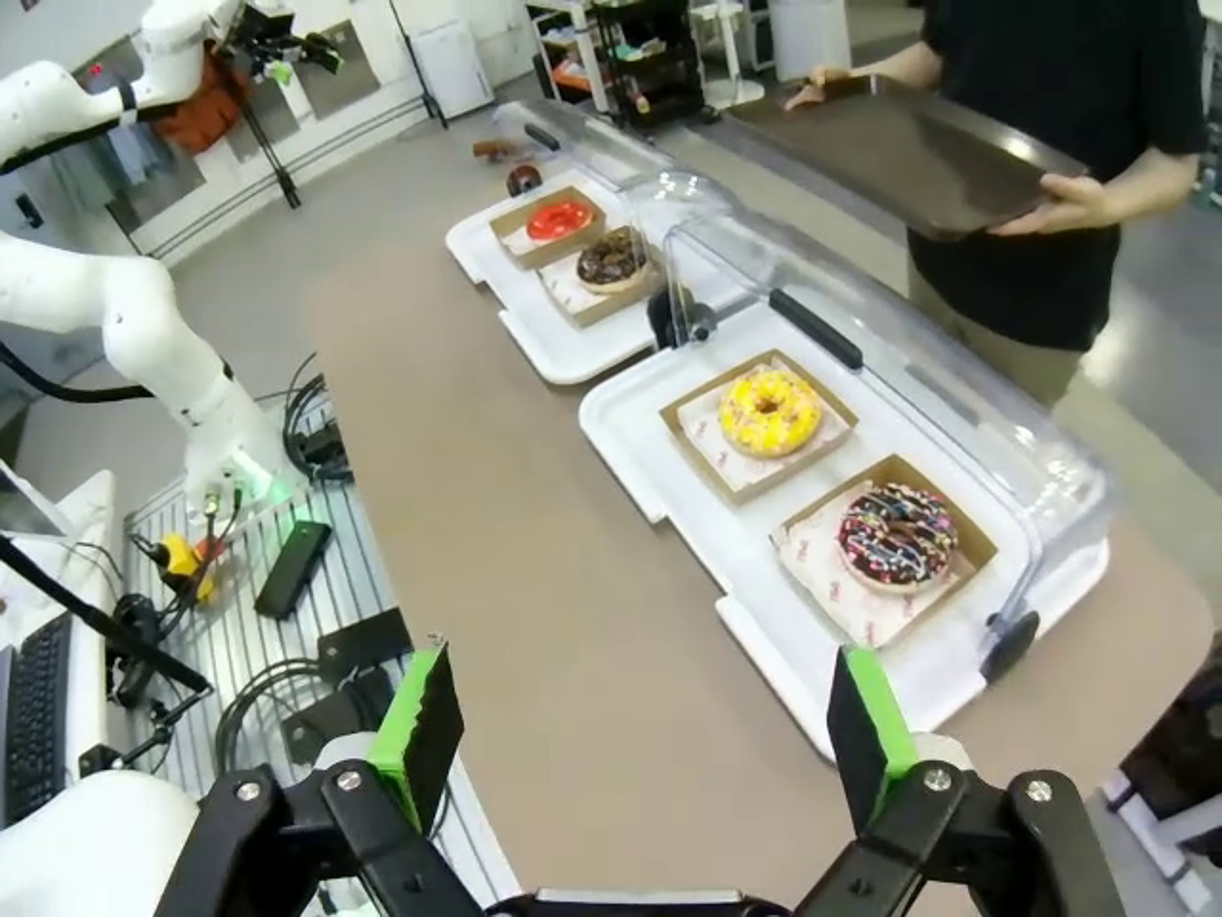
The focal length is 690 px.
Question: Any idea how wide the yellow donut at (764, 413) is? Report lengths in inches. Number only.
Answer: 3.7

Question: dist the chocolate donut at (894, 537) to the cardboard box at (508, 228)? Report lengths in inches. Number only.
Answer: 28.8

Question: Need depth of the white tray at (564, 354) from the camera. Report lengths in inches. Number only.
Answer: 30.6

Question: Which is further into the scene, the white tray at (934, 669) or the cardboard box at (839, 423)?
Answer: cardboard box

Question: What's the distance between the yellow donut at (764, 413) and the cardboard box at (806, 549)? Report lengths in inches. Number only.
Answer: 6.1

